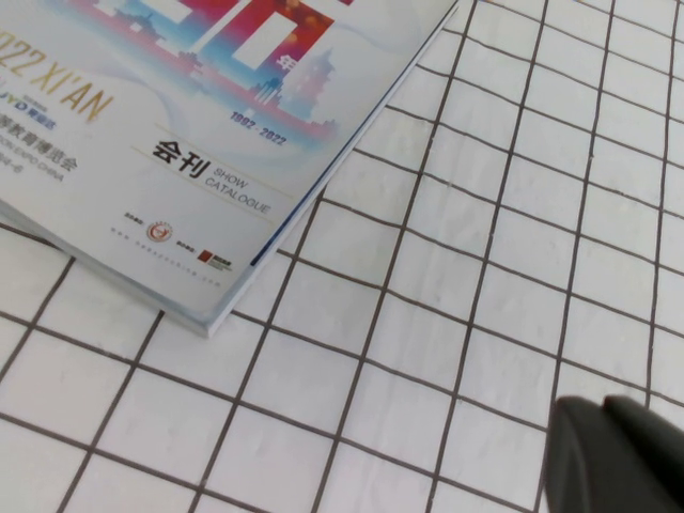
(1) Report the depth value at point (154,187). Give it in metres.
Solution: About 0.315 metres.
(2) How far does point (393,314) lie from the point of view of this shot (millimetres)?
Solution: About 321 millimetres.
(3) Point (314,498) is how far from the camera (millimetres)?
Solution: About 274 millimetres.
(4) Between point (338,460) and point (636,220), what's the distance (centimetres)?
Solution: About 23.2 centimetres.
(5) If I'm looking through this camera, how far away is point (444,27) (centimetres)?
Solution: About 42.5 centimetres.
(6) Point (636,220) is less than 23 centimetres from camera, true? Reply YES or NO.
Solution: NO.
